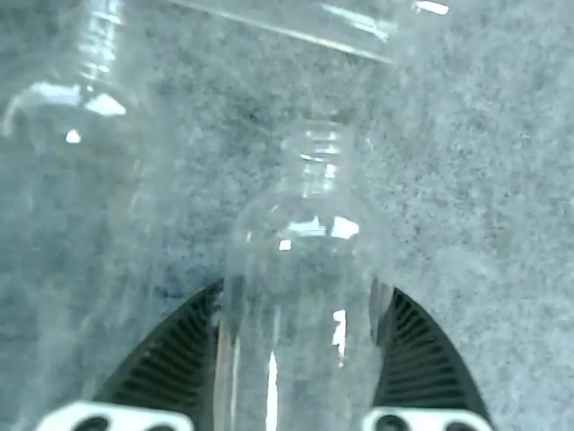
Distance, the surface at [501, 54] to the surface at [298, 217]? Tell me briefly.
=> Just about 100 mm.
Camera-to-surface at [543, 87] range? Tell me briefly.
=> 153 mm, roughly.
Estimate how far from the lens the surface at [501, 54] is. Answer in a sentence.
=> That's 150 mm.
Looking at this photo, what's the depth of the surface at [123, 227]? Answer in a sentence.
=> The surface at [123, 227] sits about 121 mm away.
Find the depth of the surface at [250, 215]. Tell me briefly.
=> About 129 mm.
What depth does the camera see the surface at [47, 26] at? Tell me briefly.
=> Roughly 119 mm.
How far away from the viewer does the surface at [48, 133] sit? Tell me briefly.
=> Approximately 118 mm.
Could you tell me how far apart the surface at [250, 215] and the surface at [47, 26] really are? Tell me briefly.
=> Just about 81 mm.
